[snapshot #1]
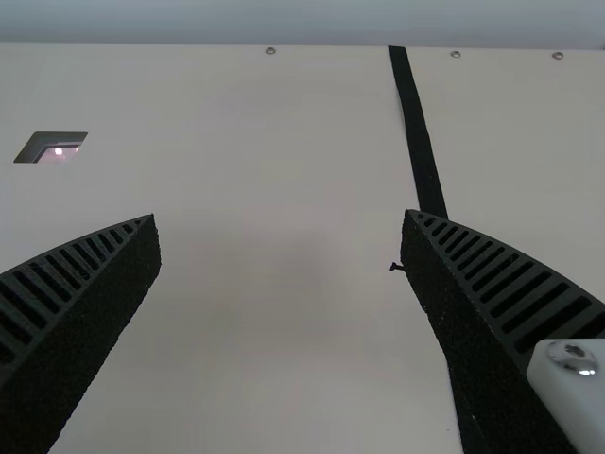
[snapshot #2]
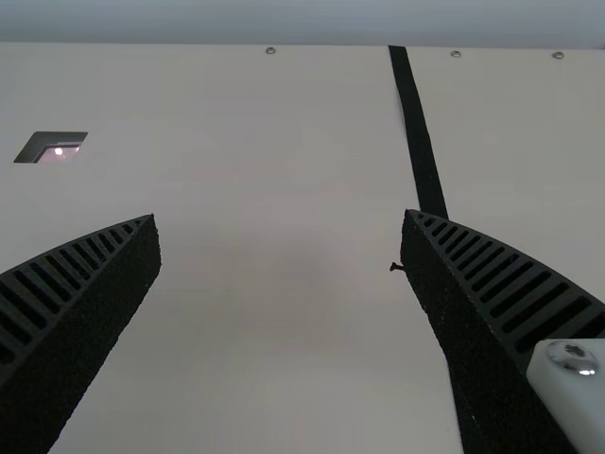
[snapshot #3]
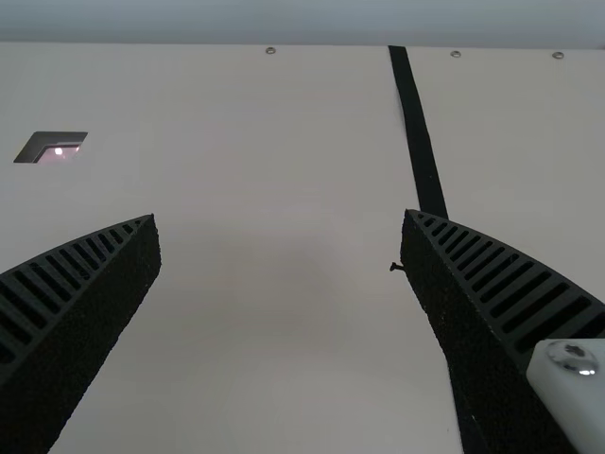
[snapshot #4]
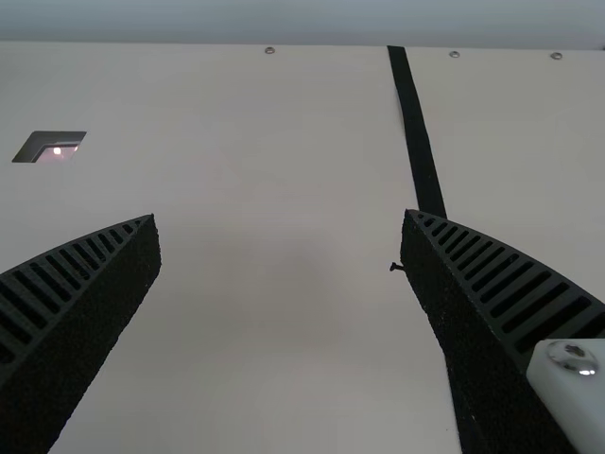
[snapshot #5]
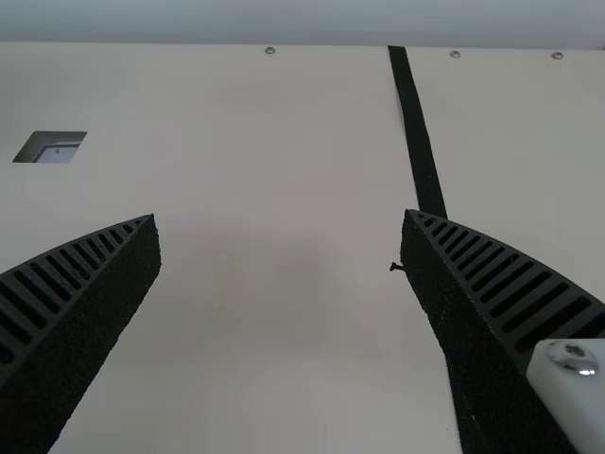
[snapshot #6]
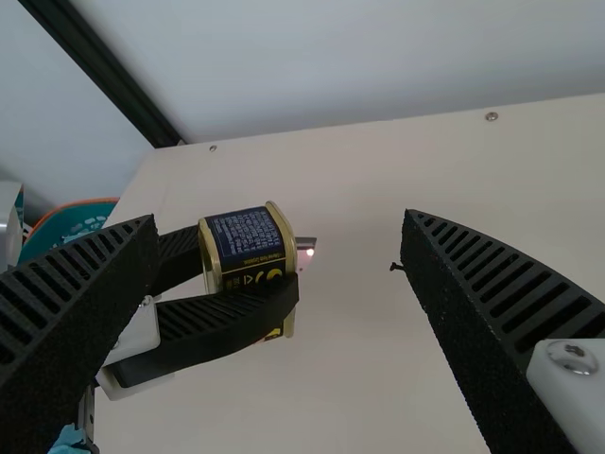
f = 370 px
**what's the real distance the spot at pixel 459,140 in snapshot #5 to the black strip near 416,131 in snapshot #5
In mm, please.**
48

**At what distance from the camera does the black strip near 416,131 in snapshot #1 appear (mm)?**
412

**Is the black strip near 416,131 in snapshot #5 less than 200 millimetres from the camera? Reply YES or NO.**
NO

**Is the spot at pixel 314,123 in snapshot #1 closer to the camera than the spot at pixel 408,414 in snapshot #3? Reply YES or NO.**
NO

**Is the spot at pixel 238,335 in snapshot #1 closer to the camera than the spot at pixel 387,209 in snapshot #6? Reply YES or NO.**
YES

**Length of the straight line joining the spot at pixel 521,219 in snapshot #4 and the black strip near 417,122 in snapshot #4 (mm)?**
157

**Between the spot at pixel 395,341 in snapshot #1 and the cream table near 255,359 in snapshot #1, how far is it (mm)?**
102

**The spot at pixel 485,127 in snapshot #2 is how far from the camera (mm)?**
417

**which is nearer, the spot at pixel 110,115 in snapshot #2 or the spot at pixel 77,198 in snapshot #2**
spot at pixel 77,198 in snapshot #2

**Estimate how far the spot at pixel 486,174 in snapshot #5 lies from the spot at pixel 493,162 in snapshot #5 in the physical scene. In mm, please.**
23

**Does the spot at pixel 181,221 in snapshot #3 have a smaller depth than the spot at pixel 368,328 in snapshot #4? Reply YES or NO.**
NO

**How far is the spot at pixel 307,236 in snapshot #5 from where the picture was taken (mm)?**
328

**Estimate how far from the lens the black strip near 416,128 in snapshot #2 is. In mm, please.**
416

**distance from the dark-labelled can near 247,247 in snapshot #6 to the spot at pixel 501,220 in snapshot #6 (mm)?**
285

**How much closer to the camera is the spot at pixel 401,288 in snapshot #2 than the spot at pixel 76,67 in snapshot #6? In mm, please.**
354

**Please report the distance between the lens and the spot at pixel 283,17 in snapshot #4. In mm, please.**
539

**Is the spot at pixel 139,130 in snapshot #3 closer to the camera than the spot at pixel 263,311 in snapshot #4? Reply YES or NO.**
NO

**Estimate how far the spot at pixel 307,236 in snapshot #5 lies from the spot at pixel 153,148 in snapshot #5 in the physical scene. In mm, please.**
202

